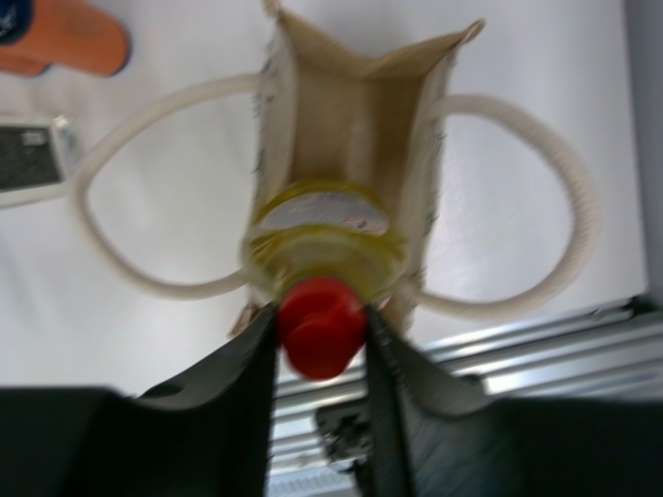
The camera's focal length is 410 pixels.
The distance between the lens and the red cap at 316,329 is five inches.
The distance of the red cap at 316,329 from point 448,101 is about six inches.
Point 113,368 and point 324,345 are seventeen inches apart.
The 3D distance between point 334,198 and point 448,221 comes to nine inches.
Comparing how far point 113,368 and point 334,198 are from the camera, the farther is point 113,368.
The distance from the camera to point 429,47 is nine inches.
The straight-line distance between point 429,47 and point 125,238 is fourteen inches.
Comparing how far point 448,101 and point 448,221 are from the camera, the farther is point 448,221.
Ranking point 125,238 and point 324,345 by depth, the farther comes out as point 125,238.
